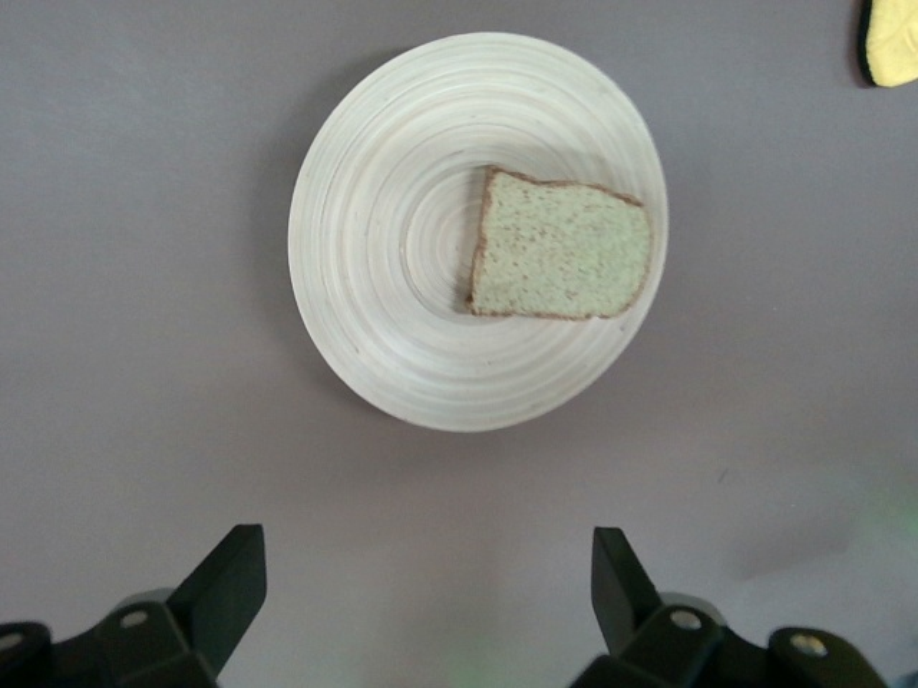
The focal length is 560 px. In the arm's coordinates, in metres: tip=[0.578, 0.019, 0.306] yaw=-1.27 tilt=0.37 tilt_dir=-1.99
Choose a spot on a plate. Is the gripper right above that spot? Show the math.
Plate: at (387, 194)
Spot straight below the gripper: (343, 317)
Error right in the image ≈ 0.041 m
Error up in the image ≈ 0.090 m
Image right, in the arm's axes = (cos(yaw), sin(yaw)) = (cos(-1.27), sin(-1.27)) = (0.296, -0.955)
Image up, in the arm's axes = (-sin(yaw), cos(yaw)) = (0.955, 0.296)
Move = error right × image right + error up × image up = 0.041 × (0.296, -0.955) + 0.090 × (0.955, 0.296) = (0.098, -0.013) m
Target = tip + move = (0.578, 0.019) + (0.098, -0.013) = (0.676, 0.006) m
Distance to move = √(0.098² + (-0.013)²) = 0.099 m
Lined up (within 0.02 m)? 0.099 ≥ 0.02, so no
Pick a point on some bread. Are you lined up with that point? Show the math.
Bread: at (562, 251)
Spot straight below the gripper: (343, 317)
Error right in the image ≈ 0.177 m
Error up in the image ≈ 0.040 m
Image right, in the arm's axes = (cos(yaw), sin(yaw)) = (cos(-1.27), sin(-1.27)) = (0.296, -0.955)
Image up, in the arm's axes = (-sin(yaw), cos(yaw)) = (0.955, 0.296)
Move = error right × image right + error up × image up = 0.177 × (0.296, -0.955) + 0.040 × (0.955, 0.296) = (0.091, -0.157) m
Target = tip + move = (0.578, 0.019) + (0.091, -0.157) = (0.669, -0.138) m
Distance to move = √(0.091² + (-0.157)²) = 0.181 m
Lined up (within 0.02 m)? 0.181 ≥ 0.02, so no
